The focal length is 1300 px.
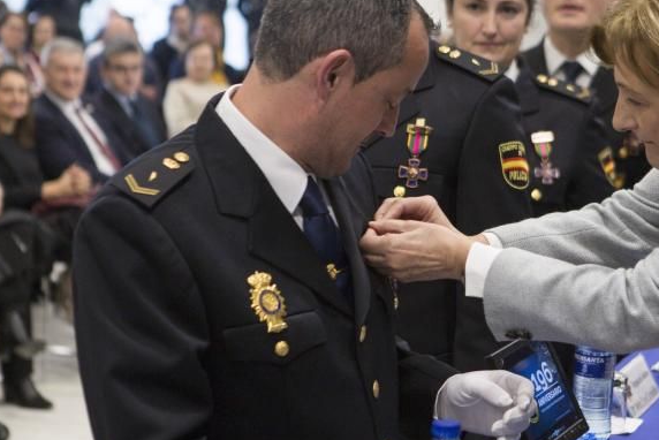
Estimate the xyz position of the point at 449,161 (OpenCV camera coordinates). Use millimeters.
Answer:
(257, -124, 2775)

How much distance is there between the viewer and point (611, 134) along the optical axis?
4233 mm

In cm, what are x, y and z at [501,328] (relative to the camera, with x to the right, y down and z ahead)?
(26, 17, 198)

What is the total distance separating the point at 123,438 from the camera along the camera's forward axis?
1525 millimetres

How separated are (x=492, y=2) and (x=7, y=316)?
282 centimetres

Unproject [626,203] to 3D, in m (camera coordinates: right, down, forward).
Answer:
(0.55, -0.03, 2.39)

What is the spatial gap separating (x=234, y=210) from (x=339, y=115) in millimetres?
180

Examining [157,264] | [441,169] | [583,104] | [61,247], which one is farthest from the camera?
[61,247]

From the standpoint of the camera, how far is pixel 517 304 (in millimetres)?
1952

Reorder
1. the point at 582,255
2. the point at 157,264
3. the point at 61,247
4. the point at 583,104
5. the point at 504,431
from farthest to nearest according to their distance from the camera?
1. the point at 61,247
2. the point at 583,104
3. the point at 582,255
4. the point at 504,431
5. the point at 157,264

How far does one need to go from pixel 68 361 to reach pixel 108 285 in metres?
5.26

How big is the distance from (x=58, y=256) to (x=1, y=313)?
77 cm

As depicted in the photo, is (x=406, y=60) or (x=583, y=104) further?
(x=583, y=104)

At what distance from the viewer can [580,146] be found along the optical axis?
12.5 feet

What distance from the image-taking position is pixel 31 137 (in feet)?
22.3

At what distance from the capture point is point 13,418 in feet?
18.4

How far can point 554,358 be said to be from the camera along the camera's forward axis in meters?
2.35

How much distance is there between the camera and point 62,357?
264 inches

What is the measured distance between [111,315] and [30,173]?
5.26m

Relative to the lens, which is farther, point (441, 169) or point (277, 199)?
point (441, 169)

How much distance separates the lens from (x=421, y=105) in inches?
109

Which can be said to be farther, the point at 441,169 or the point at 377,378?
the point at 441,169

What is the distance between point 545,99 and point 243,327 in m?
2.46
